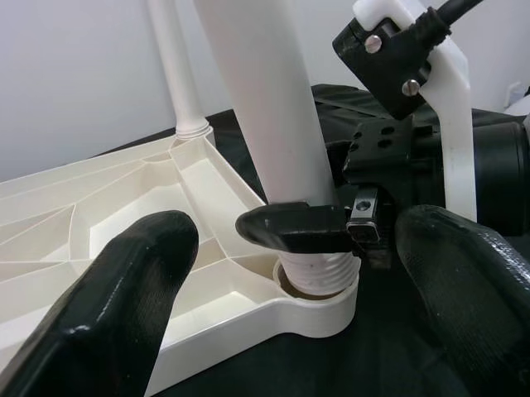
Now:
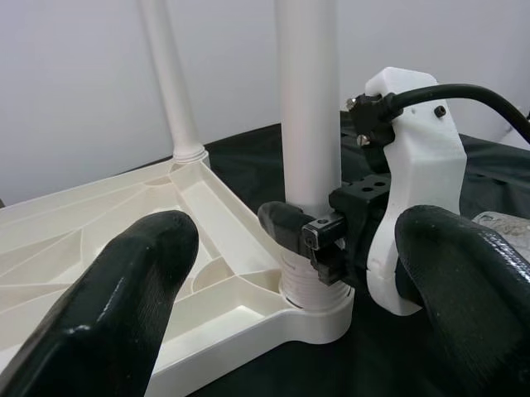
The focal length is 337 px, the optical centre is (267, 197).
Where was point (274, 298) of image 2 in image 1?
[267, 285]
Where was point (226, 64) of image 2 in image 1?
hidden
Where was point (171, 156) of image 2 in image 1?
[173, 130]
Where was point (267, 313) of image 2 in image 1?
[259, 301]
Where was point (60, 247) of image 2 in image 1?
[52, 223]
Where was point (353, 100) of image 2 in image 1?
moved
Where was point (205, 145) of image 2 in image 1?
[209, 121]
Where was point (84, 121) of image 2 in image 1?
[81, 92]
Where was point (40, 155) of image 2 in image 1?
[35, 127]
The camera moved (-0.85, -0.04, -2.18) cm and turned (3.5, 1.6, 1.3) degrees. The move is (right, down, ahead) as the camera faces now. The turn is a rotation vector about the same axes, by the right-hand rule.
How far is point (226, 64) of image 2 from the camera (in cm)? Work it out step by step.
In image 1: hidden, so can't triangulate
Estimated depth ≈ 57.7 cm
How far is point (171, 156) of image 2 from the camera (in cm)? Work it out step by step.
In image 1: (173, 130)
Lens distortion: small
Corrected for the turn = (173, 130) rotated by (-3.5, -1.6, -1.3) degrees = (163, 153)
Shift in x = 163 - 171 = -8 px, too small to triangulate
Estimated depth ≈ 55.3 cm
